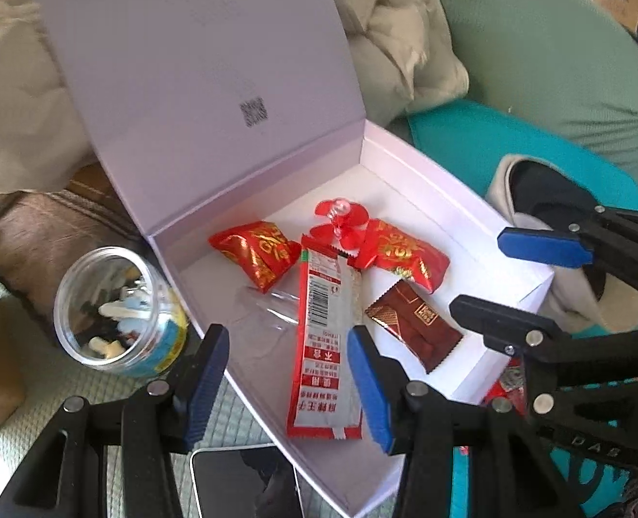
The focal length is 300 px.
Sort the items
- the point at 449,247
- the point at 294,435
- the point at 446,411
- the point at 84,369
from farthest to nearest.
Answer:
the point at 449,247
the point at 84,369
the point at 294,435
the point at 446,411

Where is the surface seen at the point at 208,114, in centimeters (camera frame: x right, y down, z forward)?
(-7.3, -9.9, 17.5)

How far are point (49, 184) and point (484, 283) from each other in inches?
13.74

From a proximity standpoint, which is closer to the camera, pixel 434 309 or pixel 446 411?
pixel 446 411

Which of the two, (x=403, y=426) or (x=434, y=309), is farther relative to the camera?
(x=434, y=309)

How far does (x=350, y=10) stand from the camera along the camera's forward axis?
0.21 m

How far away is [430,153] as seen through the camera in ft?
1.07

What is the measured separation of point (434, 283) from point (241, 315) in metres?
0.15

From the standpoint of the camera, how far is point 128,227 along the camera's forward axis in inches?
8.23

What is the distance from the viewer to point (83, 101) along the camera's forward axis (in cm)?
12.0

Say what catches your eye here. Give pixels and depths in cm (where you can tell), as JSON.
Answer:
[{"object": "phone", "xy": [250, 506]}, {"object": "red plastic toy", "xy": [340, 223], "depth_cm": 24.0}, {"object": "open white box", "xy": [401, 157], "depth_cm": 25.8}, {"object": "long red-and-white snack packet", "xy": [323, 346], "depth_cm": 17.9}, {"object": "clear jar", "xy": [119, 312]}, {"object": "brown chocolate wrapper", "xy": [415, 332], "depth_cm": 20.4}]

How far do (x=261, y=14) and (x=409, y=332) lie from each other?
258 millimetres

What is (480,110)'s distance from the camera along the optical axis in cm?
40.4

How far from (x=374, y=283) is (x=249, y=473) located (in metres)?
0.17

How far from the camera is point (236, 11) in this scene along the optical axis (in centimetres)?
15.1

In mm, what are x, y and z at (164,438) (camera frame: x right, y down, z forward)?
(-38, 47, 59)

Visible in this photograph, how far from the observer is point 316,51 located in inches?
7.91

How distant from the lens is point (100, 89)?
4.87 inches
